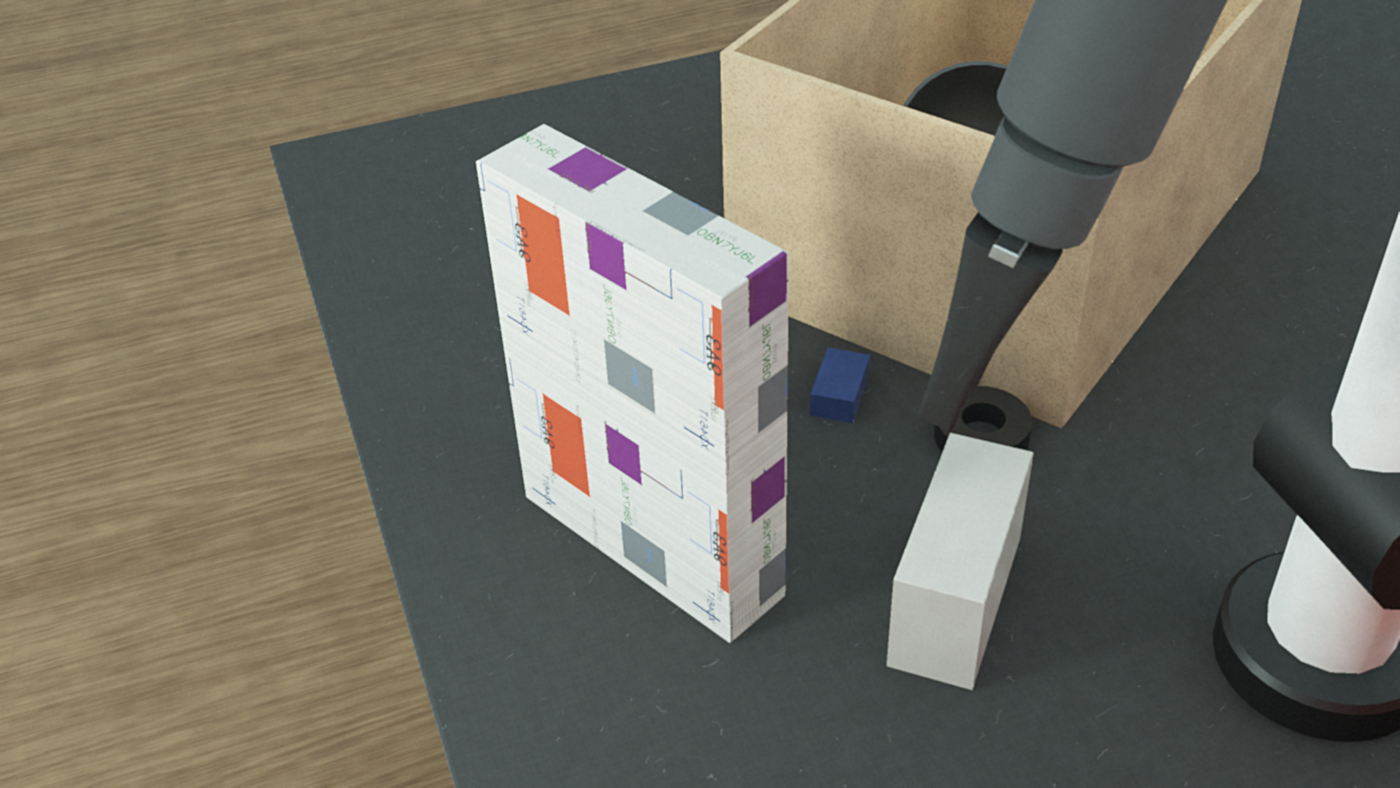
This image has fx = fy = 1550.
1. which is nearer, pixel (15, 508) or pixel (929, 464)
pixel (929, 464)
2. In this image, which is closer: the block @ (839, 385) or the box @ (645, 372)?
the box
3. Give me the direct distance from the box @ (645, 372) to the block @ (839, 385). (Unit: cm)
28.3 centimetres
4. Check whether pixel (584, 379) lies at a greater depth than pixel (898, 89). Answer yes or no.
no
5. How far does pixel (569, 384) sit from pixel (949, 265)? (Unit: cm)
30.9 centimetres
